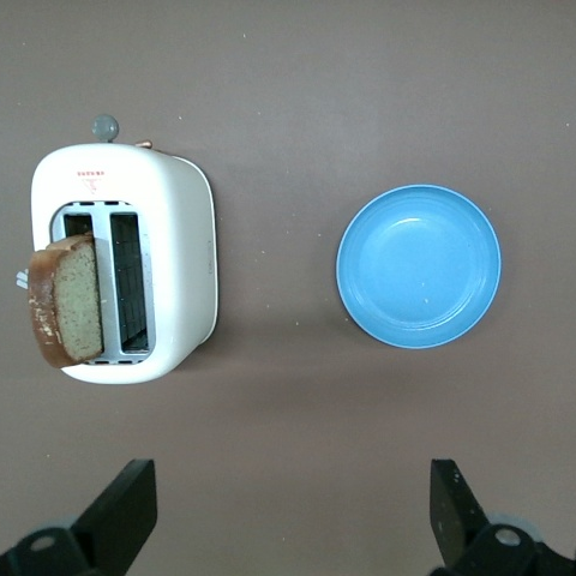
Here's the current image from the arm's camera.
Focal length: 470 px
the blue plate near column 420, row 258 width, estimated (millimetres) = 196
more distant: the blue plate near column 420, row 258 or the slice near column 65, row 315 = blue plate
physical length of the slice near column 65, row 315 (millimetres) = 102
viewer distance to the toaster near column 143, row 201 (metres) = 0.409
